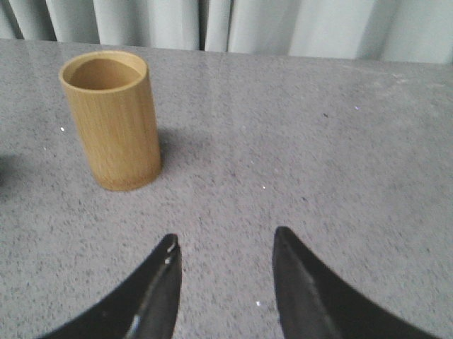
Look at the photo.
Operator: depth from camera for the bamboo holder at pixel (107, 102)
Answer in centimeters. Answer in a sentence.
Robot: Measured from the camera, the bamboo holder at pixel (107, 102) is 29.6 cm away.
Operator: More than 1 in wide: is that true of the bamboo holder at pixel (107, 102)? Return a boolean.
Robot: true
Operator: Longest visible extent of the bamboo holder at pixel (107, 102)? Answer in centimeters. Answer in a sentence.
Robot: Tip to tip, the bamboo holder at pixel (107, 102) measures about 14.3 cm.
